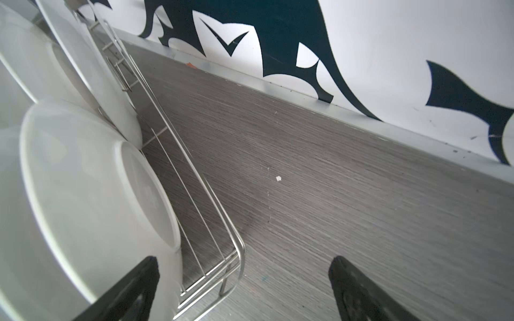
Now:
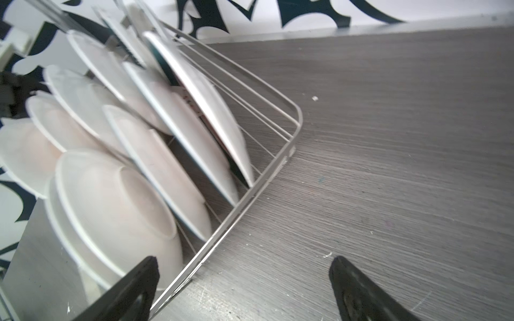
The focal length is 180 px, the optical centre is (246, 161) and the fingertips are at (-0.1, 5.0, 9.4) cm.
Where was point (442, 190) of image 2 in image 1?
out of view
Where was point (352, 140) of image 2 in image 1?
[304, 241]
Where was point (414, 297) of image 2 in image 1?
out of view
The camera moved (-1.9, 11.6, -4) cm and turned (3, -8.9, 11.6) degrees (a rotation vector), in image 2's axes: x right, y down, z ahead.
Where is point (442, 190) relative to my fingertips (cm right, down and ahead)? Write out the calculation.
In image 1: out of view, so can't triangulate
Estimated depth ≈ 20.4 cm
Right of the camera ≈ 22.3 cm
Down from the camera ≈ 3.0 cm
From the fingertips = (right, down, depth) - fingertips = (22.3, 3.0, 20.4) - (-0.1, 5.0, 9.4) = (22.4, -2.0, 11.0) cm
Between the fingers? no
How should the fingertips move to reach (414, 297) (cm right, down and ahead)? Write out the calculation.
In image 1: out of view, so can't triangulate
Estimated depth ≈ 19.2 cm
Right of the camera ≈ 18.0 cm
Down from the camera ≈ 13.6 cm
From the fingertips = (right, down, depth) - fingertips = (18.0, 13.6, 19.2) - (-0.1, 5.0, 9.4) = (18.1, 8.6, 9.8) cm
Between the fingers? no
